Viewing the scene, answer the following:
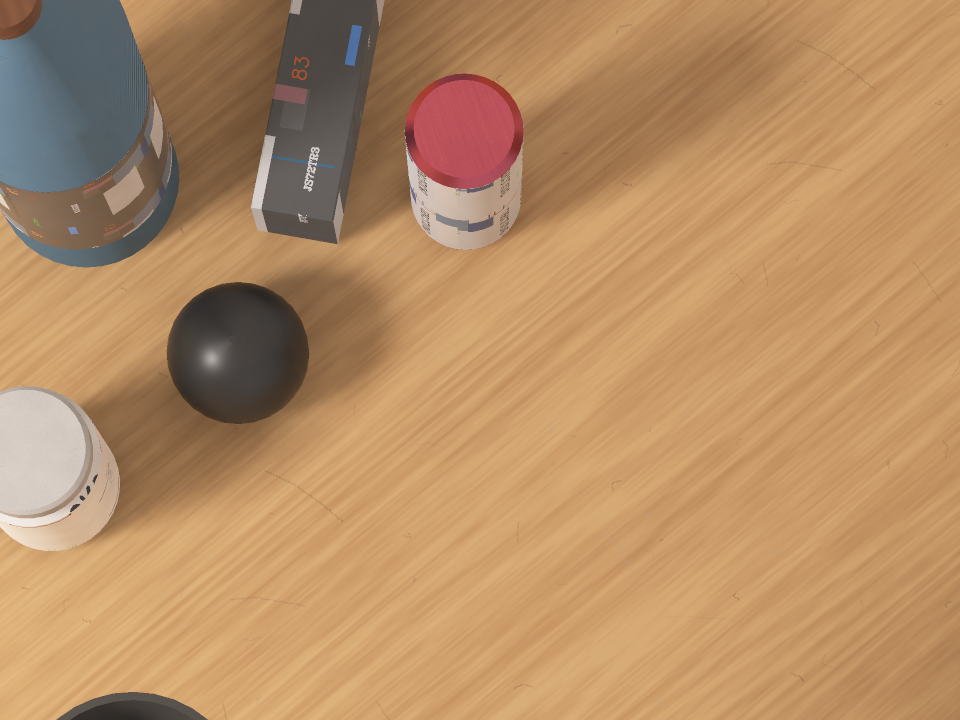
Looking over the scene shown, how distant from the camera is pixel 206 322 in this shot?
63.33 inches

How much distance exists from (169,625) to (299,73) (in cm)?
26.8

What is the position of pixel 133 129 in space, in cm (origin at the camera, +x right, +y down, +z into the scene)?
(-15.1, -10.0, 151.5)

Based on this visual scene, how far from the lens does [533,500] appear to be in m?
1.656

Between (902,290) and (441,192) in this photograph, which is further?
(902,290)

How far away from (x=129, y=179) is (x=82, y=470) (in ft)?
0.434

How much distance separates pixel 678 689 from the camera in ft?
5.379

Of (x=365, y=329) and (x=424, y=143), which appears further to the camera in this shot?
(x=365, y=329)

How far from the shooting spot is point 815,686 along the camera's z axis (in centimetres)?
164.0

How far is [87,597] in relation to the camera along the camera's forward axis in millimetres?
1648

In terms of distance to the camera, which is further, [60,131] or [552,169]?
[552,169]

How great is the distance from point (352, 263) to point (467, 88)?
0.154m

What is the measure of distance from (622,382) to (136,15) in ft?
0.978

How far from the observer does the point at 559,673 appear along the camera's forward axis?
1.641 metres

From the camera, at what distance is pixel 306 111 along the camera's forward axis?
1.641 m

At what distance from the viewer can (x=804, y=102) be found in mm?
1692

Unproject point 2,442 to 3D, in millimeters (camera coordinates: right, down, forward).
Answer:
(-212, 37, 1551)
